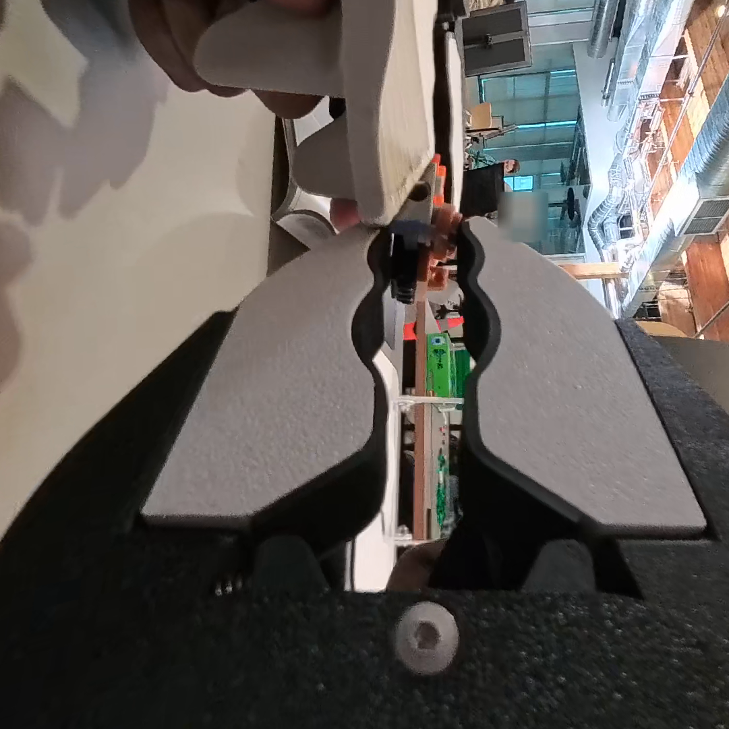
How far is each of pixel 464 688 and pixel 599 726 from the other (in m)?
0.011

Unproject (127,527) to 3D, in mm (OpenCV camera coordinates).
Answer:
(-26, 17, 71)

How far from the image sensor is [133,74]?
0.204 meters

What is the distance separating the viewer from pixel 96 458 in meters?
0.078

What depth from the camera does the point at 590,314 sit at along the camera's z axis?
93mm

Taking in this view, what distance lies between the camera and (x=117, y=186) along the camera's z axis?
201mm

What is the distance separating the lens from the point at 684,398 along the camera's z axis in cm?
7.8

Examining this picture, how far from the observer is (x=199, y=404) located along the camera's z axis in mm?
83

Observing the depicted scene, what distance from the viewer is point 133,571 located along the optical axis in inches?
2.64

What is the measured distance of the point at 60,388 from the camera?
0.185 m

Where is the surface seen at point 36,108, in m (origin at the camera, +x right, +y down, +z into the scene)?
(-0.099, -0.080, 0.165)

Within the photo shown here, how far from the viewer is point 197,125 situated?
246 mm

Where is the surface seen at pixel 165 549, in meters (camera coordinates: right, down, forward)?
(-0.021, 0.019, 0.069)
